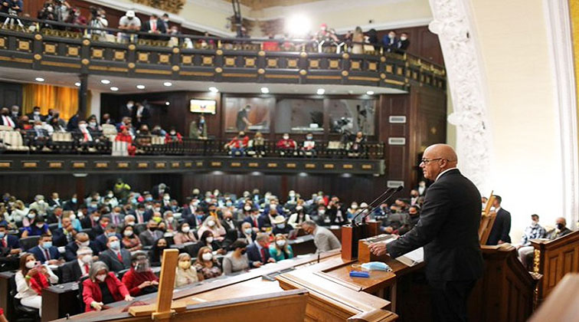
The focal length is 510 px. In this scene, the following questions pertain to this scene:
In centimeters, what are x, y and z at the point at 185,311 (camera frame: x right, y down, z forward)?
(-47, 68, 229)

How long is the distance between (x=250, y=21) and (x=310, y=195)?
1018 cm

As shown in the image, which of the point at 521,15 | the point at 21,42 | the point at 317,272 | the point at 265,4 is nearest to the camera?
the point at 317,272

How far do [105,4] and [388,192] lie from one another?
65.0ft

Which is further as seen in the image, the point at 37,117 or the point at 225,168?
the point at 225,168

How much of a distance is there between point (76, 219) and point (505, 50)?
10.9 metres

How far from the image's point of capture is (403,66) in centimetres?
1936

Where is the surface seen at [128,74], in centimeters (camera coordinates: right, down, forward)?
(-563, -301, 1773)

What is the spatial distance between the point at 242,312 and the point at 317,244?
629cm

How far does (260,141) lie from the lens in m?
20.6

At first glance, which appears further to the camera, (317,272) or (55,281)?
(55,281)

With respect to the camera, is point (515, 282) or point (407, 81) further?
point (407, 81)

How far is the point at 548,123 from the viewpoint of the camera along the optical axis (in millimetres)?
7781

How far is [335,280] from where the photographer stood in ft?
10.4

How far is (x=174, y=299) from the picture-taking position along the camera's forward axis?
199 inches

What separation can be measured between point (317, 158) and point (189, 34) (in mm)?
9259

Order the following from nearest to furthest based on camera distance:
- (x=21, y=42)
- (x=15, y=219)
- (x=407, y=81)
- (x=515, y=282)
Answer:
(x=515, y=282) < (x=15, y=219) < (x=21, y=42) < (x=407, y=81)

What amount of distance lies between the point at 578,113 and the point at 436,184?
16.9 feet

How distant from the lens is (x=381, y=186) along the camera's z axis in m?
21.2

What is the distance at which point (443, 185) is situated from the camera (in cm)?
355

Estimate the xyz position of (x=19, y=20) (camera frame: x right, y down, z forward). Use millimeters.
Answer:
(-8543, -4447, 16078)

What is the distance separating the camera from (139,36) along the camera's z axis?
742 inches

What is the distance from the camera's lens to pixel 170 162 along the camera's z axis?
19141mm
